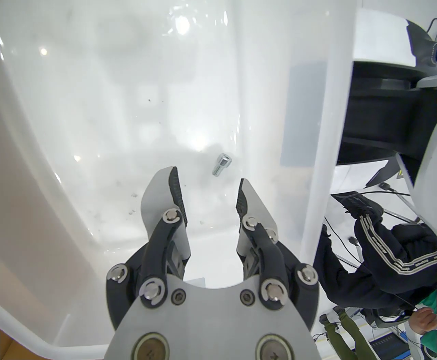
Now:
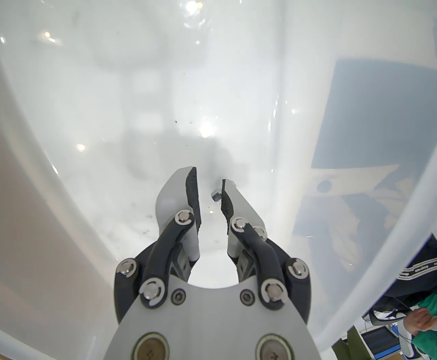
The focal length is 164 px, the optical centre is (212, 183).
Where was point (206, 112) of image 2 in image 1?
[181, 89]
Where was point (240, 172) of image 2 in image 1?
[218, 147]
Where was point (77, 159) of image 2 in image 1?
[65, 137]
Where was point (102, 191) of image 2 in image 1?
[87, 169]
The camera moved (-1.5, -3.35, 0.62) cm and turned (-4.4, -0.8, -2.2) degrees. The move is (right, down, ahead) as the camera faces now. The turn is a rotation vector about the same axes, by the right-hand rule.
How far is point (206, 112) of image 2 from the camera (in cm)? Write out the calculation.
Match in image 1: (181, 89)
Lens distortion: small
With the camera's turn undone = (181, 89) rotated by (4.4, 0.8, 2.2) degrees = (186, 71)
Shift in y = 71 - 112 = -41 px
Pixels from centre = 71 - 183 = -112 px
Depth = (focal length * move down - pixels from centre * move ahead) / shift = (164 * (-3.35) - (-112) * 0.62) / (-41) = (-549.4 - (-69.44)) / (-41) = -479.96 / (-41) = 11.7 cm
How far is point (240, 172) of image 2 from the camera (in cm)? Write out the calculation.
Match in image 1: (218, 147)
Lens distortion: small
With the camera's turn undone = (218, 147) rotated by (4.4, 0.8, 2.2) degrees = (222, 134)
Shift in y = 134 - 172 = -38 px
Pixels from centre = 134 - 183 = -49 px
Depth = (focal length * move down - pixels from centre * move ahead) / shift = (164 * (-3.35) - (-49) * 0.62) / (-38) = (-549.4 - (-30.38)) / (-38) = -519.02 / (-38) = 13.7 cm
